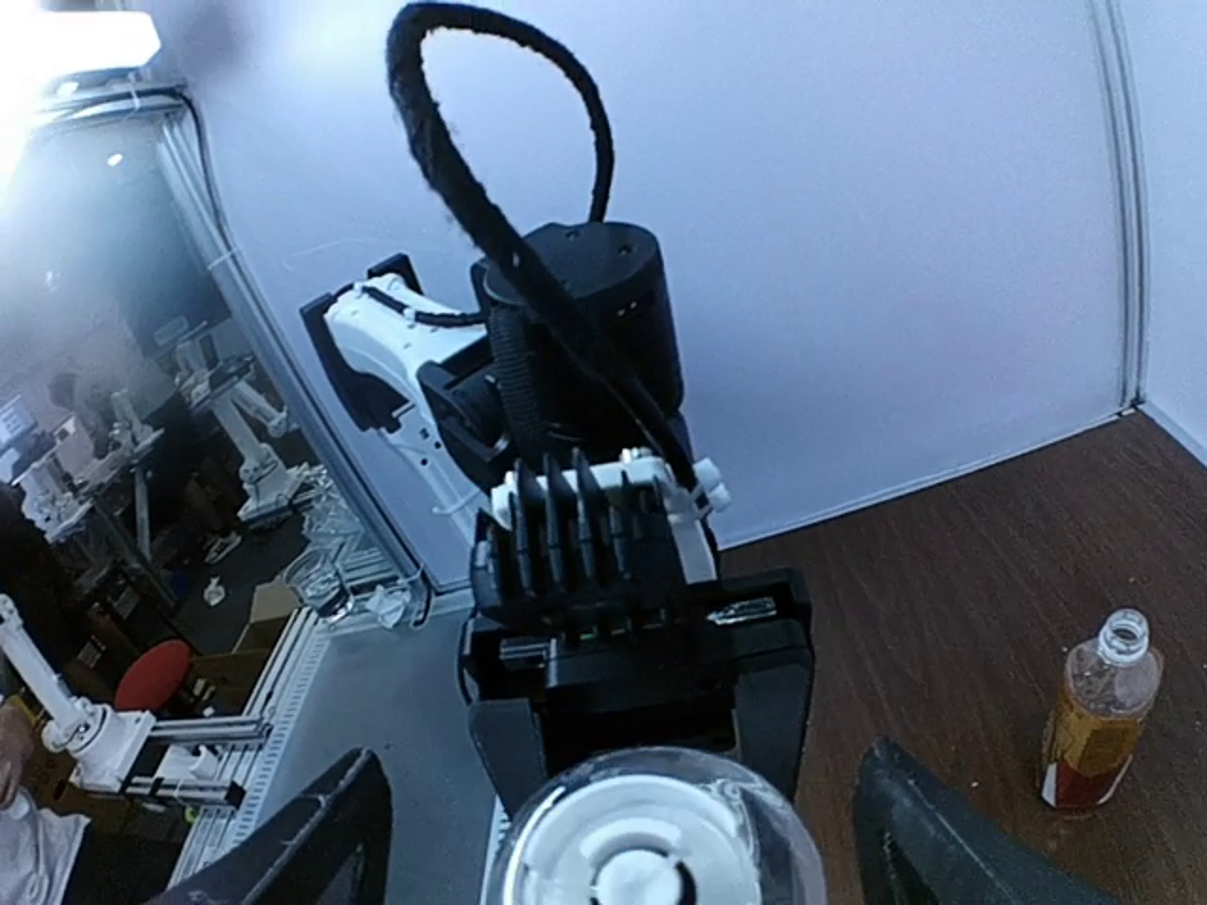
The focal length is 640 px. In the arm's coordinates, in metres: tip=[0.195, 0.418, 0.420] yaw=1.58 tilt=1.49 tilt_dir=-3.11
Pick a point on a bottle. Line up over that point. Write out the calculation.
Bottle: at (1113, 670)
Spot straight below the gripper: below the picture
Error right in the picture ≈ 0.216 m
Error up in the picture ≈ 0.125 m
Picture right, in the arm's axes = (cos(yaw), sin(yaw)) = (cos(1.58), sin(1.58)) = (-0.009, 1.000)
Picture up, in the arm's axes = (-sin(yaw), cos(yaw)) = (-1.000, -0.009)
Move = error right * picture right + error up * picture up = 0.216 * (-0.009, 1.000) + 0.125 * (-1.000, -0.009) = (-0.127, 0.215) m
New position = tip + move = (0.195, 0.418) + (-0.127, 0.215) = (0.068, 0.633) m
Distance to move = sqrt((-0.127)^2 + 0.215^2) = 0.250 m
Lined up before the move (within 0.02 m)? 0.250 >= 0.02, so no
